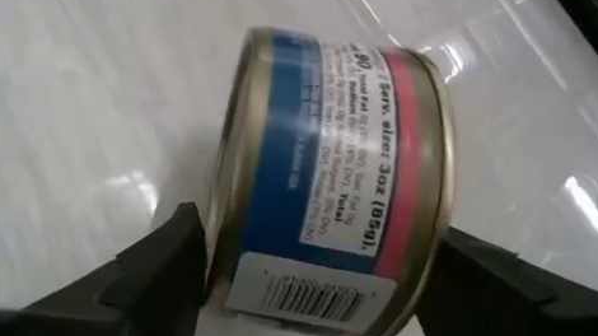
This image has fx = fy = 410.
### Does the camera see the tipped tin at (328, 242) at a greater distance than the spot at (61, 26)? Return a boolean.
False

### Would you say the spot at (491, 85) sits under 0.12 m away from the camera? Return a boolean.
False

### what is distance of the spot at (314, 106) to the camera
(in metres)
That's 0.083 m.

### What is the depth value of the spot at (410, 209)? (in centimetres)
Around 8.3 cm.

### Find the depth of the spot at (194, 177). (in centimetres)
16.0 cm.

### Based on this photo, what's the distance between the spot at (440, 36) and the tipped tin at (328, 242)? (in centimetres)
Estimated: 22.2 cm.

